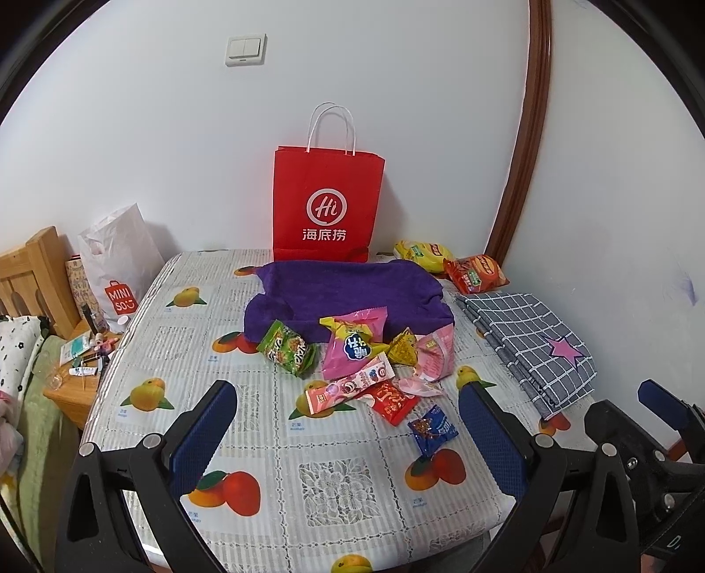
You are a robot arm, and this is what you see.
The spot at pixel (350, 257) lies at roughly 633 millimeters from the camera.
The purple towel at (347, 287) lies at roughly 573 millimeters from the camera.
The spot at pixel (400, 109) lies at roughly 523 millimeters from the camera.
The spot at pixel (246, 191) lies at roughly 588 millimeters from the camera.
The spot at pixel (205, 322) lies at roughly 434 millimeters from the camera.
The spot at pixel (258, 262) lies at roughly 632 millimeters from the camera.
